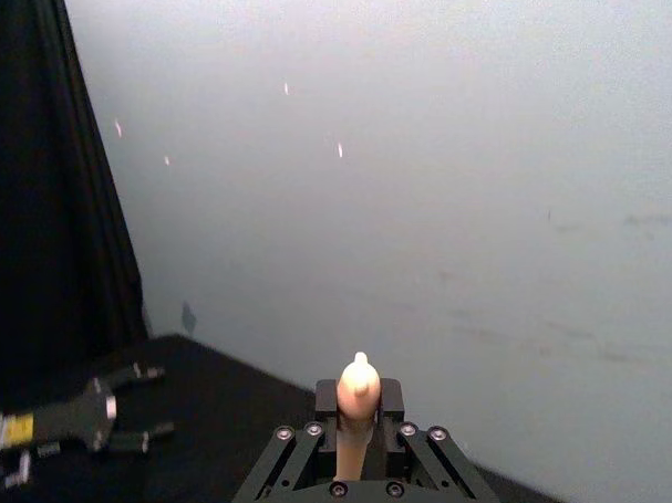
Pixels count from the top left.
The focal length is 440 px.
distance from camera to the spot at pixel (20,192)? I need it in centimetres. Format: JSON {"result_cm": 89.1}
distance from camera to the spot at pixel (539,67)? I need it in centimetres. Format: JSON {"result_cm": 35.2}
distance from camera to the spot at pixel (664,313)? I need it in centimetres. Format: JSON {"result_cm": 33.5}
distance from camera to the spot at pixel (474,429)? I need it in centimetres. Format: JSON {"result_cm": 48.6}
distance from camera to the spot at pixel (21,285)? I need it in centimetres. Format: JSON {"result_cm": 89.8}
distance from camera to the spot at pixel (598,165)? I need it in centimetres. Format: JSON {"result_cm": 34.1}
